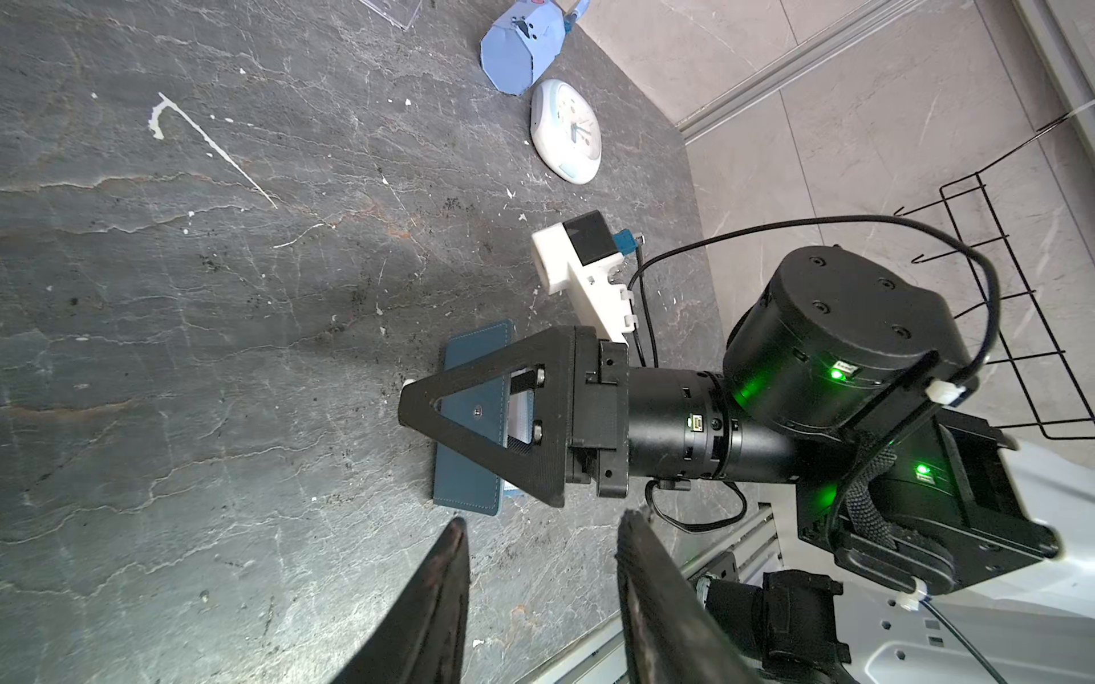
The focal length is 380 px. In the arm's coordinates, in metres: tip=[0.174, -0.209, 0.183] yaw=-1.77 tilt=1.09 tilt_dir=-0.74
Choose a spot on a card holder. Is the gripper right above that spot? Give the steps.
Card holder: pixel (469, 480)
Going straight down, the gripper lands at: (318, 521)
Error right in the picture ≈ 0.073 m
Error up in the picture ≈ 0.020 m
Picture right, in the arm's axes = (cos(yaw), sin(yaw)) = (cos(-1.77), sin(-1.77)) = (-0.198, -0.980)
Picture up, in the arm's axes = (-sin(yaw), cos(yaw)) = (0.980, -0.198)
Move = error right * picture right + error up * picture up = 0.073 * (-0.198, -0.980) + 0.020 * (0.980, -0.198) = (0.005, -0.075) m
Goal = tip + move = (0.174, -0.209) + (0.005, -0.075) = (0.179, -0.284) m
Length of the move = sqrt(0.005^2 + (-0.075)^2) = 0.075 m
Lined up (within 0.02 m)? 0.075 >= 0.02, so no
